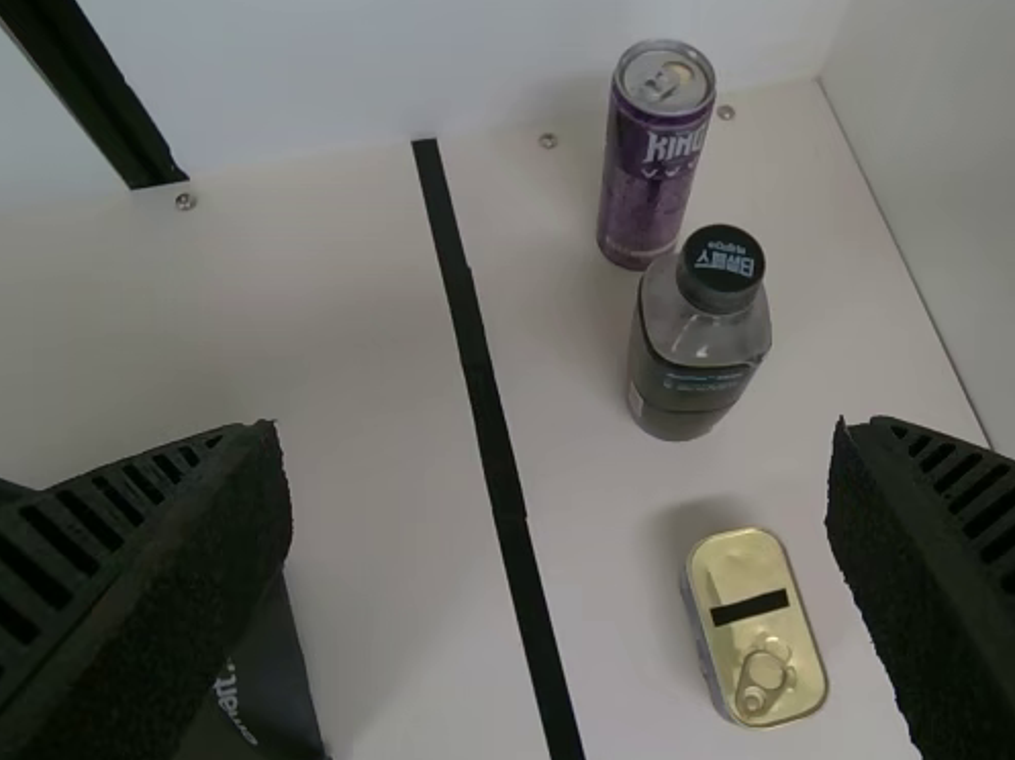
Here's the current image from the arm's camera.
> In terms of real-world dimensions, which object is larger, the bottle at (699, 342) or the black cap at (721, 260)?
The bottle.
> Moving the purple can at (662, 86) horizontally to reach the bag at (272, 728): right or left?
Left.
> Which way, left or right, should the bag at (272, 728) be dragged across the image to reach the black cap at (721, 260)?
Right.
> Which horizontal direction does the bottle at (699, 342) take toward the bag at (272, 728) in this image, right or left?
Left.
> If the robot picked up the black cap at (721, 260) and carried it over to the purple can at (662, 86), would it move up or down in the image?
Up.
